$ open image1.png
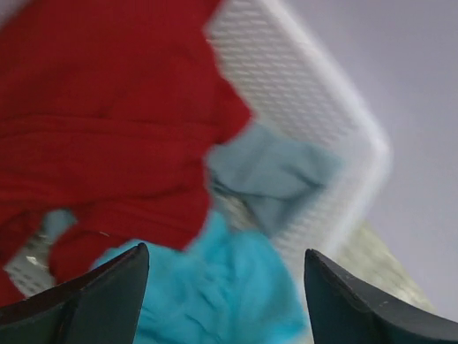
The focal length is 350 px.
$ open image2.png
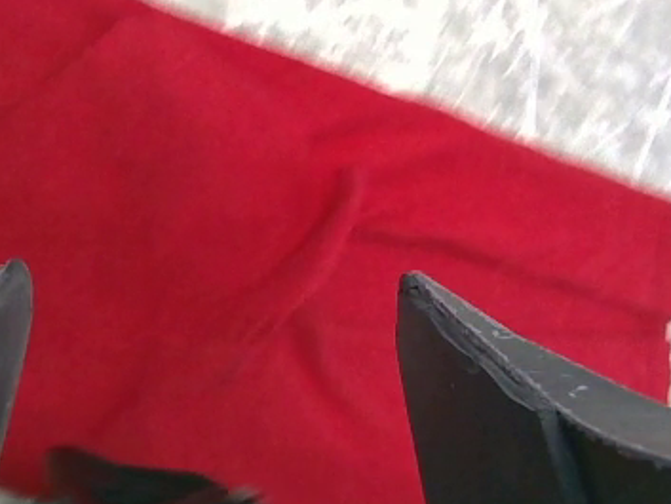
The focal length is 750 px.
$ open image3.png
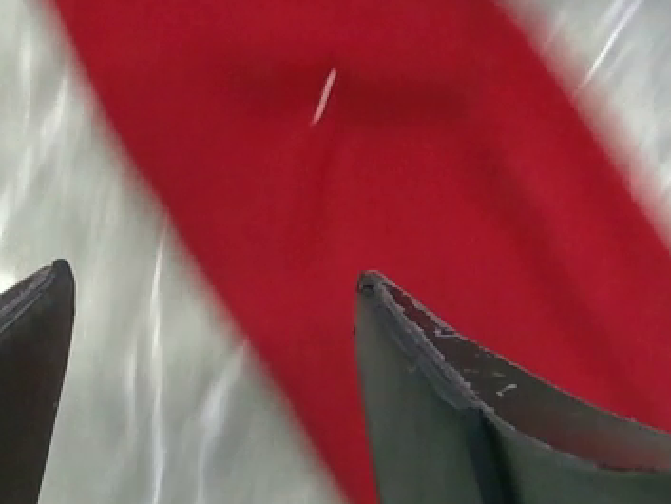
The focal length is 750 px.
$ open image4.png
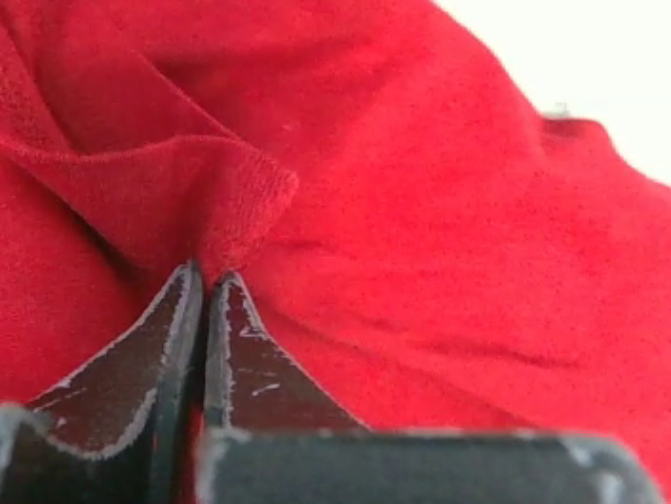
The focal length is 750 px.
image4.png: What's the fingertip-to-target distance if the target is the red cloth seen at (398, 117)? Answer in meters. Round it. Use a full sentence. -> The gap between the jaw tips and the red cloth seen at (398, 117) is about 0.08m.
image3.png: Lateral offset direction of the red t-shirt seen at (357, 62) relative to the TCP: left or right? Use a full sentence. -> In the photo, the red t-shirt seen at (357, 62) is found to the right of the gripper.
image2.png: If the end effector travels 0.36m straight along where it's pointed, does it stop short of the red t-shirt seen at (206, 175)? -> no
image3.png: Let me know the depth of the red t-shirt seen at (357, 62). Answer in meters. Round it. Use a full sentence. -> The distance between the lens and the red t-shirt seen at (357, 62) is 0.39m.
